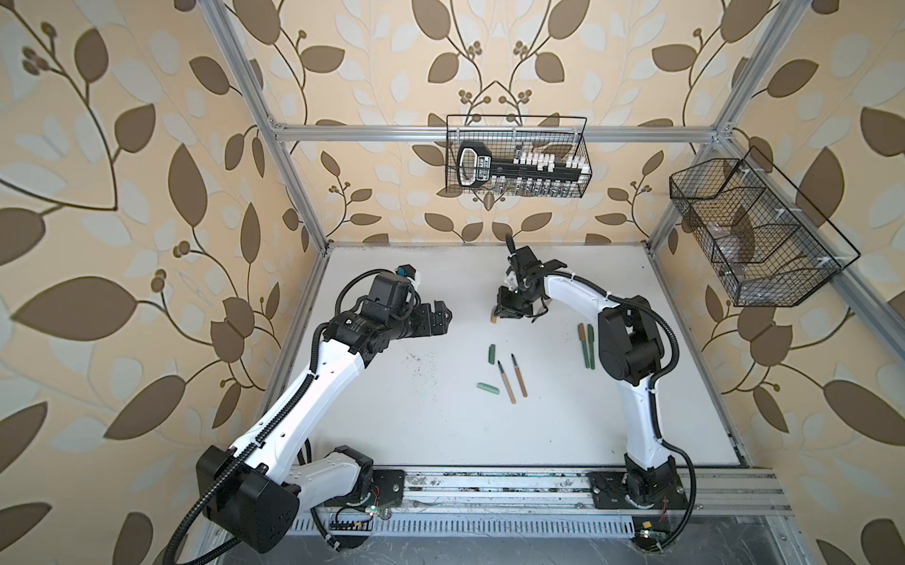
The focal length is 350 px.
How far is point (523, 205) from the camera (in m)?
1.147
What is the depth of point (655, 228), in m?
1.207
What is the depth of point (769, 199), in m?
0.753
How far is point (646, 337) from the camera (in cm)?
59.6
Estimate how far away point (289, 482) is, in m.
0.481
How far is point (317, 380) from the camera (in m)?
0.468
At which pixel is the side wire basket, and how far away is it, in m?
(768, 247), 0.745 m
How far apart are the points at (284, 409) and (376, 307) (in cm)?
20.2
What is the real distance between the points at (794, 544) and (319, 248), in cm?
147.4
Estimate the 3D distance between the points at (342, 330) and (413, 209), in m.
0.721
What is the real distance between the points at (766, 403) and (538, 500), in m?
0.567
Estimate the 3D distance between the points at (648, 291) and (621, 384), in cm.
60.5
